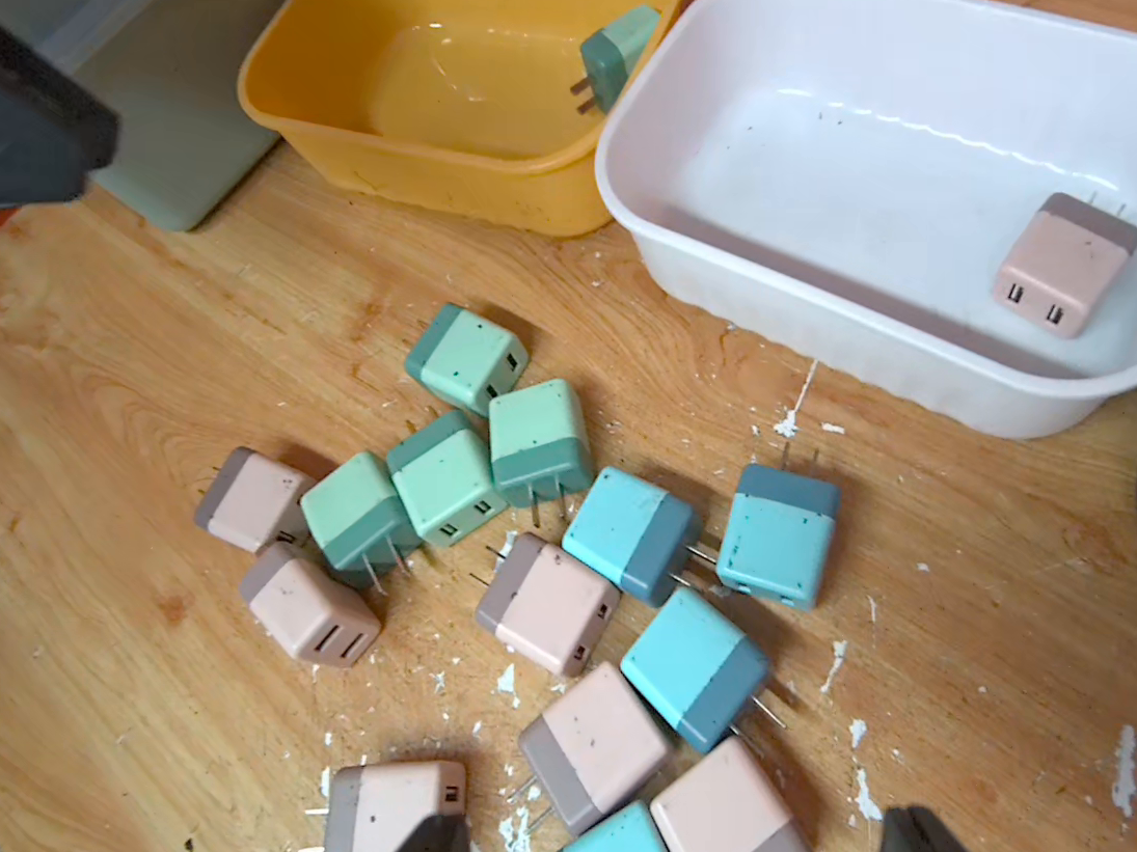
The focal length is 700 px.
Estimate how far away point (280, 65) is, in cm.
41.5
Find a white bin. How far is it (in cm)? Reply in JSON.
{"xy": [850, 126], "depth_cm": 37.7}
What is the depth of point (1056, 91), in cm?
31.3
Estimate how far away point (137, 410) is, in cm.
40.5
